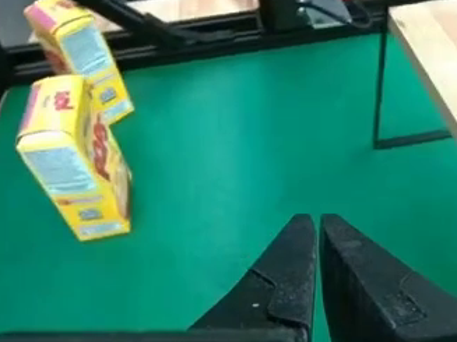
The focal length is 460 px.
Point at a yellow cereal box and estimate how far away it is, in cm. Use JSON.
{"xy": [67, 147], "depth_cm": 31.3}
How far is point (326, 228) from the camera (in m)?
0.10
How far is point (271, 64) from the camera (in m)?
0.55
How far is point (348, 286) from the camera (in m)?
0.08
